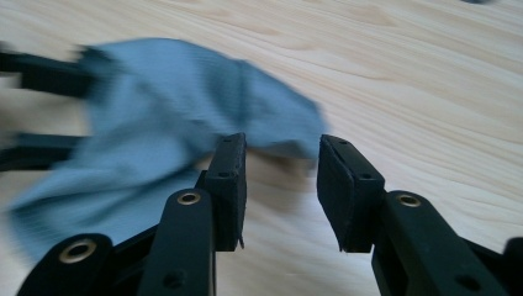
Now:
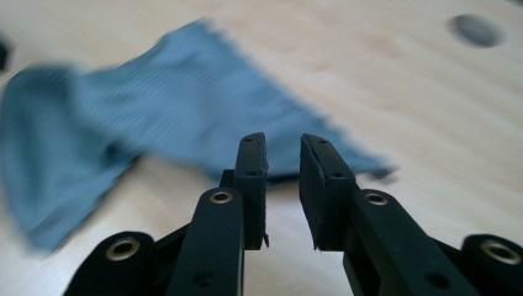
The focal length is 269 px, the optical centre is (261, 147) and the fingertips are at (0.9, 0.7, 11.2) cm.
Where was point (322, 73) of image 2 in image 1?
[307, 52]
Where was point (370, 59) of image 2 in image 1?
[358, 33]
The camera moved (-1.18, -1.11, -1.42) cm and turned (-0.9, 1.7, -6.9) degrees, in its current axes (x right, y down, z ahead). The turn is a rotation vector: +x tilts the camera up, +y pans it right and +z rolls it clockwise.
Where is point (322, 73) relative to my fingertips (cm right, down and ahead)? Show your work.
Match in image 1: (307, 52)
Lens distortion: small
With the camera's turn undone = (307, 52) rotated by (0.9, -1.7, 6.9) degrees = (310, 53)
Disparity in y = 53 - 73 = -20 px
Pixels from centre = 53 - 147 = -94 px
Depth = (focal length * move down - pixels from centre * move ahead) / disparity = (269 * (-1.11) - (-94) * (-1.42)) / (-20) = (-298.59 - 133.48) / (-20) = -432.07 / (-20) = 21.6 cm
Right of the camera = (x - centre x) * depth / focal length = (322 - 261) * 21.6 / 269 = 4.9 cm
Down from the camera = (y - centre y) * depth / focal length = (73 - 147) * 21.6 / 269 = -5.9 cm
Offset = (right, down, depth) - fingertips = (4.9, -5.9, 21.6) - (0.9, 0.7, 11.2) = (4.0, -6.6, 10.4) cm
Would closing now pinch that exact spot? no
